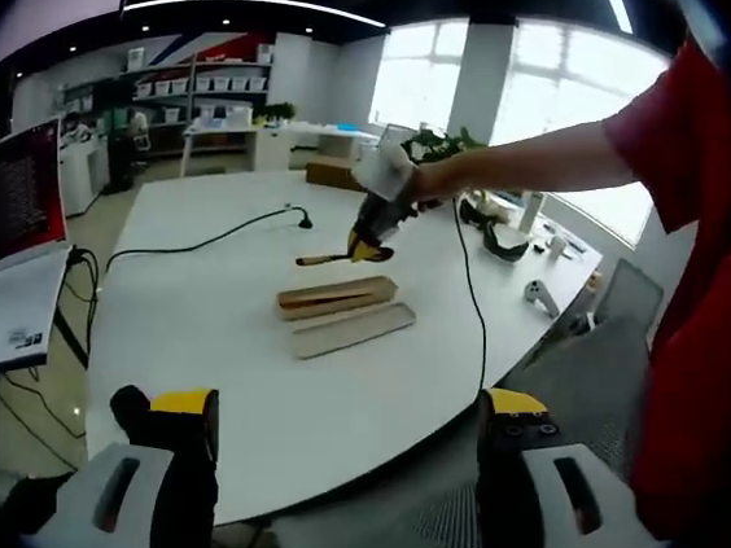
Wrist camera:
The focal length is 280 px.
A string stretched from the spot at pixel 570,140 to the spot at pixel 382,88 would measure 4668 mm.
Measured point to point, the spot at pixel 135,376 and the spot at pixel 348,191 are 978 mm apart.
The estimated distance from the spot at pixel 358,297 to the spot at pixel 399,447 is 286 mm.
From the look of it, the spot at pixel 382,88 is 3862 mm from the camera.
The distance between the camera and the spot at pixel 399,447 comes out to 296 mm.
